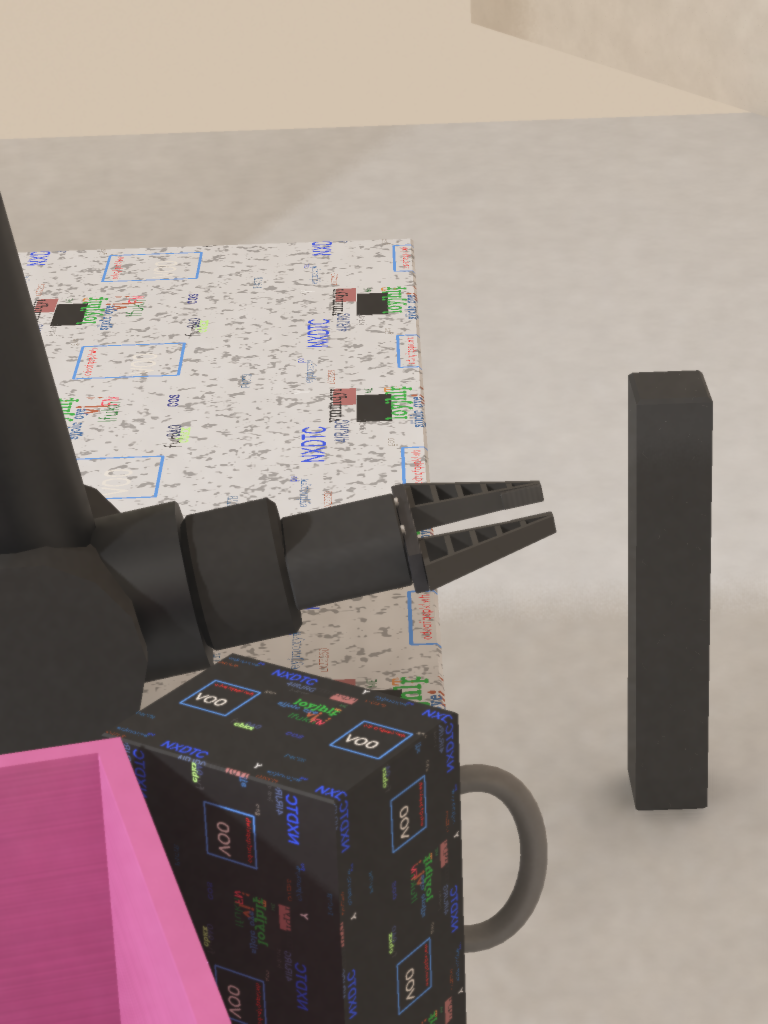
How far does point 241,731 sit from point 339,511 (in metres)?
0.335

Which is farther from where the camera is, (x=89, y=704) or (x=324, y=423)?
(x=324, y=423)

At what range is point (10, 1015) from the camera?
2.640ft

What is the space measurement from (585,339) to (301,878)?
10.435 feet

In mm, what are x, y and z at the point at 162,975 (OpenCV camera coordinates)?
(-59, 123, 700)

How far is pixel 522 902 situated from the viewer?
3.090 ft

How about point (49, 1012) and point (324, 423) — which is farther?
point (324, 423)

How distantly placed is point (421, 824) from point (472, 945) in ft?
0.520

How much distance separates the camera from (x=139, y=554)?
42.77 inches

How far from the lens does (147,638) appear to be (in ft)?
3.565

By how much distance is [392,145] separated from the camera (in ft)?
16.456

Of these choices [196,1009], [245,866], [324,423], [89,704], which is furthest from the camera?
[324,423]

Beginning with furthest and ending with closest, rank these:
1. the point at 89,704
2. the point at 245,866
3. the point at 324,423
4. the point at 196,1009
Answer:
the point at 324,423 → the point at 89,704 → the point at 245,866 → the point at 196,1009

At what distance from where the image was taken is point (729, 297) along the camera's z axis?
4.081 m

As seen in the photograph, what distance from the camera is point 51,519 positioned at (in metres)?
1.071

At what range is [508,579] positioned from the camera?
3114 mm

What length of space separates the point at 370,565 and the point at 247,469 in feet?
1.239

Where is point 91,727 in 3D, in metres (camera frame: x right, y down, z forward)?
(-0.120, 0.088, 1.083)

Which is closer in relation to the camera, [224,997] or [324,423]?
[224,997]

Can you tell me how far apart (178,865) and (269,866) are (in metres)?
0.036

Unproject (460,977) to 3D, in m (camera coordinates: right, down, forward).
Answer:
(0.024, 0.148, 0.840)

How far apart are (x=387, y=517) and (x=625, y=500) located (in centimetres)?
224.1

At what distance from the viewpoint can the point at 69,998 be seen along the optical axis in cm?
80.8
